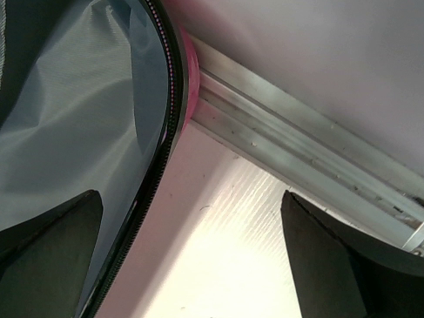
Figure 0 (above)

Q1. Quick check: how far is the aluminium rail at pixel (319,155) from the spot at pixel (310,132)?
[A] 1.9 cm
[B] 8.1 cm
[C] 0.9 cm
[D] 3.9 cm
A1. [A]

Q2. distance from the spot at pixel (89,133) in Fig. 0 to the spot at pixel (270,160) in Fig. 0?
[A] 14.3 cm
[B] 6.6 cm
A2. [A]

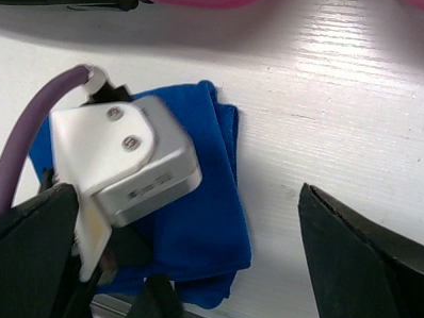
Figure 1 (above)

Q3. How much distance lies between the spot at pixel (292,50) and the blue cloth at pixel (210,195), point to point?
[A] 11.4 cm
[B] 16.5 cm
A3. [A]

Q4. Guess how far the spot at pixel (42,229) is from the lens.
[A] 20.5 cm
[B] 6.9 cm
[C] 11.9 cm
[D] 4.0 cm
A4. [C]

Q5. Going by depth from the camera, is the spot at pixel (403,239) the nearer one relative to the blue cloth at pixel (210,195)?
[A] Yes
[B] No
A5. [A]

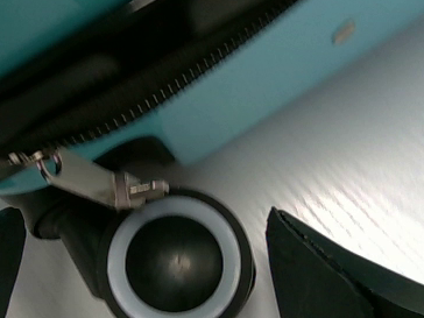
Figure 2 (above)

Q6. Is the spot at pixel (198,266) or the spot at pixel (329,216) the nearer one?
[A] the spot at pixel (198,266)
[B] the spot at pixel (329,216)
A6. [A]

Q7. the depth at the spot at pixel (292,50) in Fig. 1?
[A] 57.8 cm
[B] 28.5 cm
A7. [B]

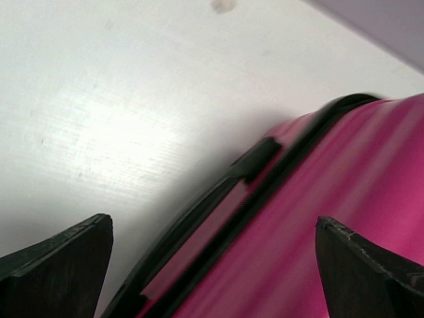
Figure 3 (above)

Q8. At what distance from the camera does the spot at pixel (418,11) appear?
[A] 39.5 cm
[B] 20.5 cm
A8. [A]

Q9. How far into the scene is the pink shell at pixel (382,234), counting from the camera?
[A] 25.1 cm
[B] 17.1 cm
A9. [B]

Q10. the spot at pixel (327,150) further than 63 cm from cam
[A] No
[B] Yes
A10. [A]

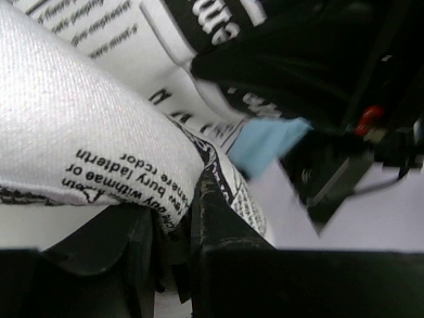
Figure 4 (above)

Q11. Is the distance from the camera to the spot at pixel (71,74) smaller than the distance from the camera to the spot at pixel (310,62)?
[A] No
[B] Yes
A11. [B]

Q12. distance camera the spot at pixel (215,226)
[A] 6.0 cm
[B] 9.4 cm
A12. [B]

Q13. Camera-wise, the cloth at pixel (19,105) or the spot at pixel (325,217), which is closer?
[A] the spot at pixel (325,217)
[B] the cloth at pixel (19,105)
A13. [B]

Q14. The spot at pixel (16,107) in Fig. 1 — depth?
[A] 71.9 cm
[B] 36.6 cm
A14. [B]

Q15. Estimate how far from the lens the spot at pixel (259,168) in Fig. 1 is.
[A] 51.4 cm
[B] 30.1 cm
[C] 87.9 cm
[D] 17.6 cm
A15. [B]

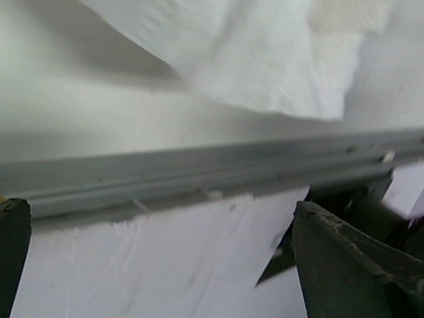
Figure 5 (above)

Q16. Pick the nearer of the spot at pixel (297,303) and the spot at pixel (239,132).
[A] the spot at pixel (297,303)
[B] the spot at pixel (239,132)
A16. [B]

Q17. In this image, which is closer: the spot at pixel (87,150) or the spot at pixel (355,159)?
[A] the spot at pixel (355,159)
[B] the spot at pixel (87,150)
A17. [B]

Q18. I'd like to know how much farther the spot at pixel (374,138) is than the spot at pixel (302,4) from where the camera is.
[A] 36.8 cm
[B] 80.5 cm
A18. [A]

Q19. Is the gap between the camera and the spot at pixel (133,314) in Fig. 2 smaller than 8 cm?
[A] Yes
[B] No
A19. [B]

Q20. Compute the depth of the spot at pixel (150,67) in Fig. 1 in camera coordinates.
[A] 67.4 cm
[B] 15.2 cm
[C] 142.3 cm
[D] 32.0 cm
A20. [D]

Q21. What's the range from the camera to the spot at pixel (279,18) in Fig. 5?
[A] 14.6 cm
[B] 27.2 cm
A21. [A]

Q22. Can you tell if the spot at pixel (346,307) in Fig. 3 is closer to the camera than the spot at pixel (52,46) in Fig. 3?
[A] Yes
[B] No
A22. [A]

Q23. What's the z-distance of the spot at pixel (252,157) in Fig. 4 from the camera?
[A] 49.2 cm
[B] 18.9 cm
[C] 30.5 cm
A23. [A]

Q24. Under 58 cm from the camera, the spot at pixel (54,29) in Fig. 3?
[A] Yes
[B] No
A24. [A]

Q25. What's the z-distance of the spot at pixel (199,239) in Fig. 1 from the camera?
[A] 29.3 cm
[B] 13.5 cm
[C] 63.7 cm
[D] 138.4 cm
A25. [A]

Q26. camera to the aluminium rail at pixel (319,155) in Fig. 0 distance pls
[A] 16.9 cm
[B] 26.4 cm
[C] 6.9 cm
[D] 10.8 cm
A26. [B]

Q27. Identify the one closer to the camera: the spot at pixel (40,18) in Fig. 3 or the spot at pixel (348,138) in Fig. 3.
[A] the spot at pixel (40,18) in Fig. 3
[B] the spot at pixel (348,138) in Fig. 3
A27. [B]

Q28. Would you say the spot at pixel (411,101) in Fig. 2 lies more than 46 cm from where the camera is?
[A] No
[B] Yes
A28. [A]

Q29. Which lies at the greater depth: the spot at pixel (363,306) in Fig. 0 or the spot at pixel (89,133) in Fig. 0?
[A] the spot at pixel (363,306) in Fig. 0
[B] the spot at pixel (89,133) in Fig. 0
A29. [B]

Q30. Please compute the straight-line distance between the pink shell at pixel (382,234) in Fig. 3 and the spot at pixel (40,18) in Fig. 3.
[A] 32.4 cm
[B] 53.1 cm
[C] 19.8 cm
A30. [A]

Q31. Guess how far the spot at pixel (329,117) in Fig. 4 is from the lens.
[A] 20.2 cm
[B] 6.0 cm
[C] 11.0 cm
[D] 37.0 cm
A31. [A]

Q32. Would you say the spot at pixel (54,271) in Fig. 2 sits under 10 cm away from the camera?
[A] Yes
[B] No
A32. [B]

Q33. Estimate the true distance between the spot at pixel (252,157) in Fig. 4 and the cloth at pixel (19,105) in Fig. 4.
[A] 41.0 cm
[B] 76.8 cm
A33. [A]

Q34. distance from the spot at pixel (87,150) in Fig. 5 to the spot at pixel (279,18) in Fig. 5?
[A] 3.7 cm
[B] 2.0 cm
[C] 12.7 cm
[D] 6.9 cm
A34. [C]

